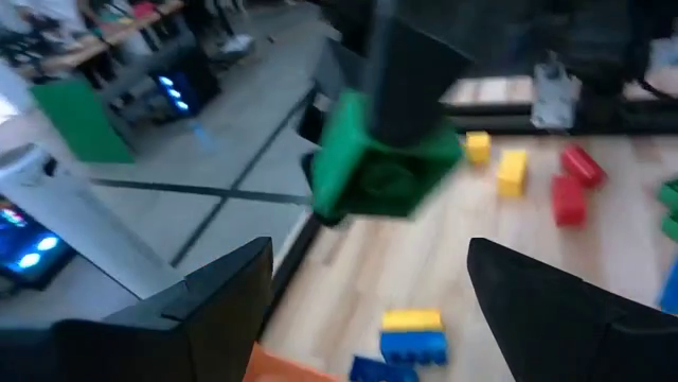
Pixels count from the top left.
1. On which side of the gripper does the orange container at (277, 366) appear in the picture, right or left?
left
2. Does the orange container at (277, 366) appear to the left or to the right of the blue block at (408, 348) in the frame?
left
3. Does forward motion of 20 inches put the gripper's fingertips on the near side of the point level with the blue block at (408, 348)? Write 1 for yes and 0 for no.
0
